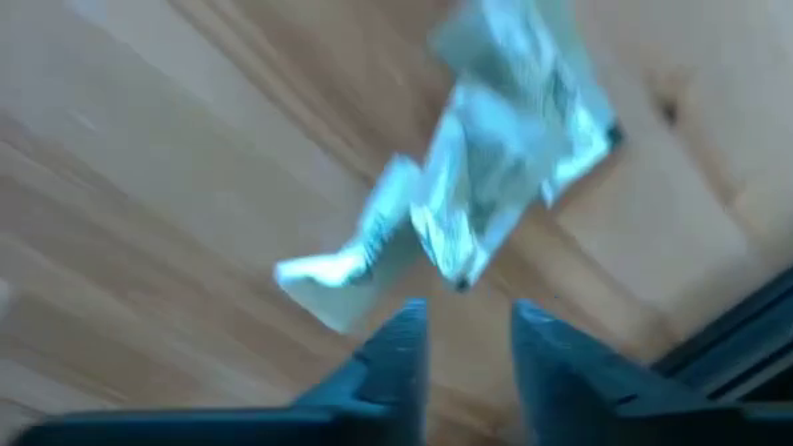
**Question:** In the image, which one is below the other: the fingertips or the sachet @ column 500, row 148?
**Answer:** The fingertips

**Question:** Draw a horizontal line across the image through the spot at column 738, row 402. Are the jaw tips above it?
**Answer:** Yes

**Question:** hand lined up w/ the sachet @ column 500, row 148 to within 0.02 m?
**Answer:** No

